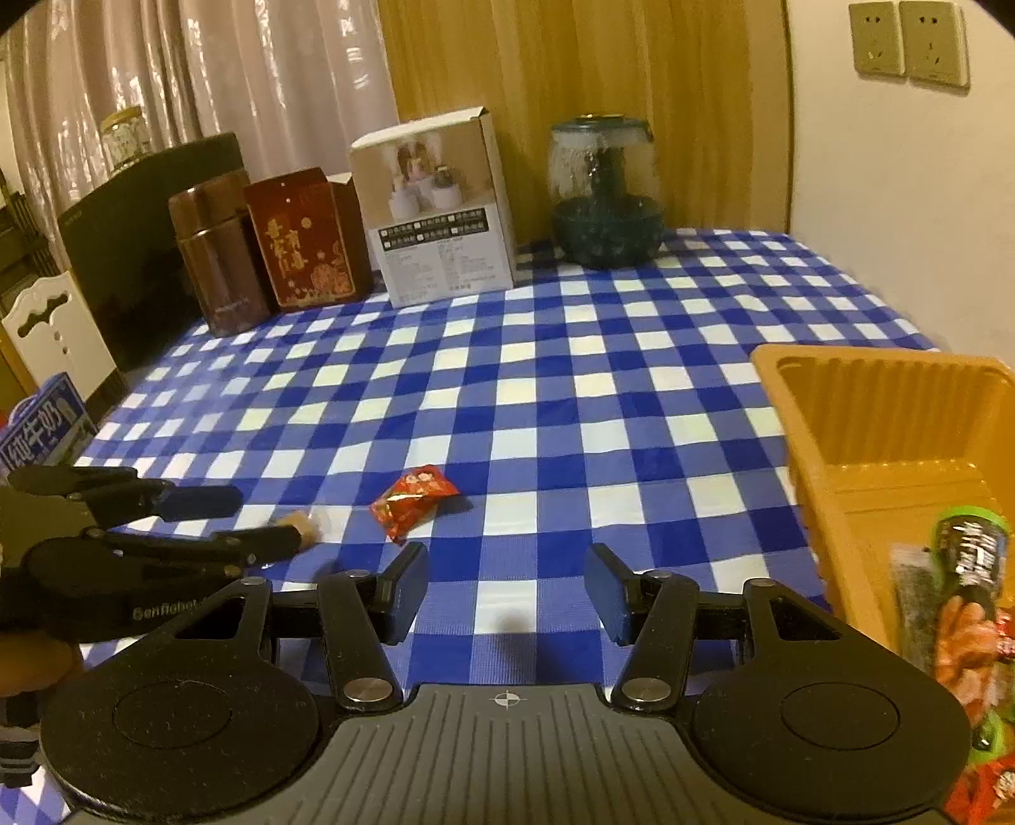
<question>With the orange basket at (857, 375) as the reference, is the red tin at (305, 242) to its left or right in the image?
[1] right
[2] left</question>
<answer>2</answer>
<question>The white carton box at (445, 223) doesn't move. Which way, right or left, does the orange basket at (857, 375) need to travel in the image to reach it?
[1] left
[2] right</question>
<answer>1</answer>
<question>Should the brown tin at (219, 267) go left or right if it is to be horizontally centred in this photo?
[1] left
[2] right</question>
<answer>2</answer>
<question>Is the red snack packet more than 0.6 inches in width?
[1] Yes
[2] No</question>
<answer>1</answer>
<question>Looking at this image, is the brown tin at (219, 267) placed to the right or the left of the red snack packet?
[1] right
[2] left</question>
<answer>2</answer>
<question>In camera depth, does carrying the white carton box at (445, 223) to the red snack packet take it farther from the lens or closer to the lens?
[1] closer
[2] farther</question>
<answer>1</answer>
